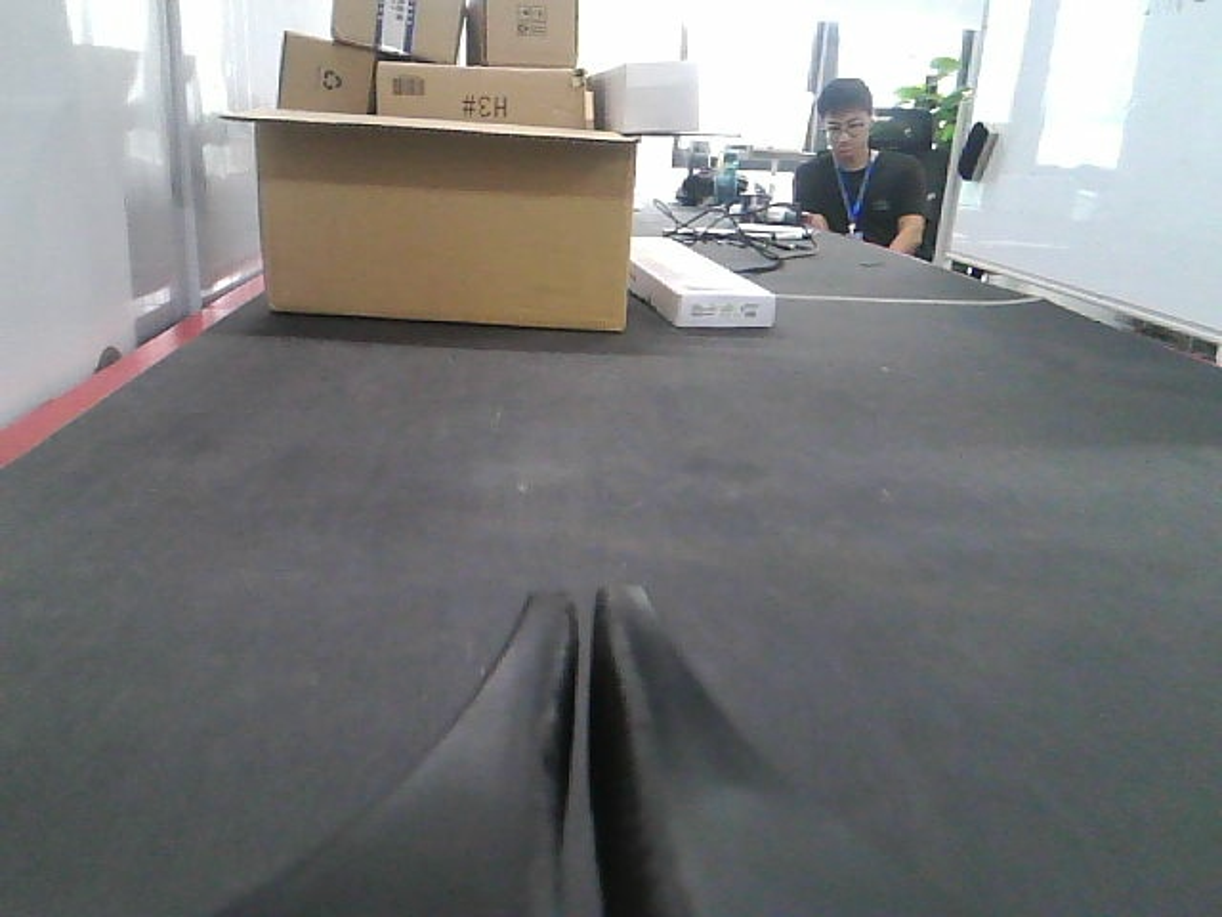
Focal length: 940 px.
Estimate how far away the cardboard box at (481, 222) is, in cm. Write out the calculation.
Physical size: about 44.5 cm
Opposite edges: (260, 209), (628, 231)
Apparent size = sqrt((628 - 260)^2 + (231 - 209)^2) = 369 px
Depth = focal length * physical size / apparent size = 940 * 44.5 / 369 = 113.4 cm
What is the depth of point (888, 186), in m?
3.38
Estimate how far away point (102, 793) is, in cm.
36.9
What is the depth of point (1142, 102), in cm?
143.0
